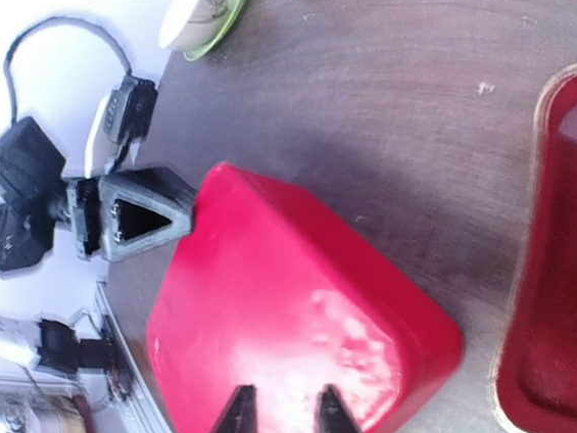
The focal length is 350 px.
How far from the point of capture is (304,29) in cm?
29.5

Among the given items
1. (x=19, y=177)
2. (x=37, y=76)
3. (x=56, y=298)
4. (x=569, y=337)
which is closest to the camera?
(x=569, y=337)

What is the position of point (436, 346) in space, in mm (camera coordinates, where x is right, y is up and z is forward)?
(62, -55, 130)

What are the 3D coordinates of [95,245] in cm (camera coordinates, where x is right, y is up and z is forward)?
(-15.4, -2.4, 24.7)

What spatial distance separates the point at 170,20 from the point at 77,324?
0.65 meters

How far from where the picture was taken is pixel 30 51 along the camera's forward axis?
464 mm

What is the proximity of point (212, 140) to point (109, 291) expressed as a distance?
413 millimetres

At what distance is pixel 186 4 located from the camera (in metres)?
0.38

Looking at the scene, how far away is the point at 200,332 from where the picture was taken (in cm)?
20.0

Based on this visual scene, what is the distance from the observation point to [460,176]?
0.565 feet

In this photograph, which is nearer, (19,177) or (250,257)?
(250,257)

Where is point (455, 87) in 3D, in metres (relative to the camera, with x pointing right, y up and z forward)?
(0.100, 0.076, 0.180)

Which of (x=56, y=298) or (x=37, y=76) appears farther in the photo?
(x=56, y=298)

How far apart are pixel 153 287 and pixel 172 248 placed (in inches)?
2.84

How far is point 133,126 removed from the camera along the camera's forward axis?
0.25 meters

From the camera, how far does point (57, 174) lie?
26.7 cm

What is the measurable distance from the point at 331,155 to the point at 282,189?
4.8cm

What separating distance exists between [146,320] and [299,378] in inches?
14.71

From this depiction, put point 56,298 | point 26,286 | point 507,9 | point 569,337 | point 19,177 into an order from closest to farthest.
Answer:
point 569,337, point 507,9, point 19,177, point 26,286, point 56,298

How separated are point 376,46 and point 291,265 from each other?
17.6 centimetres

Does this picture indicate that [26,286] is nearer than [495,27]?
No

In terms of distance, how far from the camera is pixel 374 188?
214 mm

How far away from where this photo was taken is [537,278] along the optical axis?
0.13 m
